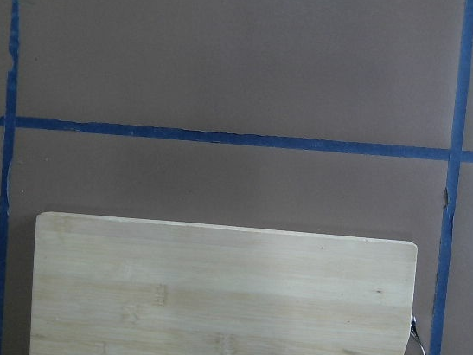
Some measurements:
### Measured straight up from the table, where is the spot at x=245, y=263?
1.5 cm.

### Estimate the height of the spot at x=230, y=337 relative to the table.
1.7 cm.

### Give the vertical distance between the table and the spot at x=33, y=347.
1.8 cm.

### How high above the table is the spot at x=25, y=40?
0.0 cm.

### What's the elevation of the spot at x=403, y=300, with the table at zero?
1.5 cm.

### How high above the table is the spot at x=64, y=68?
0.0 cm.

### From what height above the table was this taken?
36.2 cm.

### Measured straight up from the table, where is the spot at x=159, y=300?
1.7 cm.

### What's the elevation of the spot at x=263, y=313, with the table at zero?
1.7 cm.

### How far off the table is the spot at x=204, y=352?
1.8 cm.

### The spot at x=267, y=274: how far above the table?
1.6 cm.

